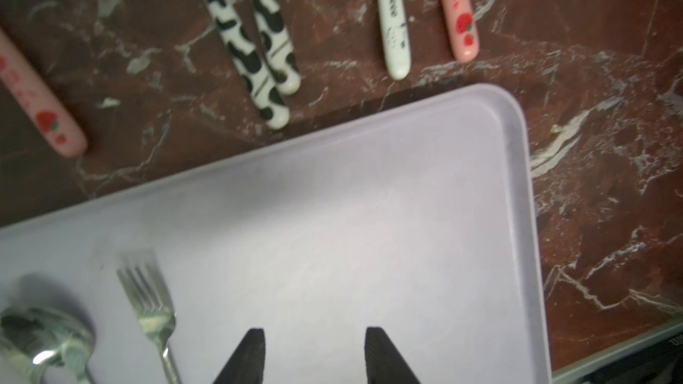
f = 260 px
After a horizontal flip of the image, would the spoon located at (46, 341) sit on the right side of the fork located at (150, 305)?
yes
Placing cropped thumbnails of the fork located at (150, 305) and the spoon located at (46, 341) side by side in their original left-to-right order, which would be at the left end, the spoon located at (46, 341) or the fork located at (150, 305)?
the spoon
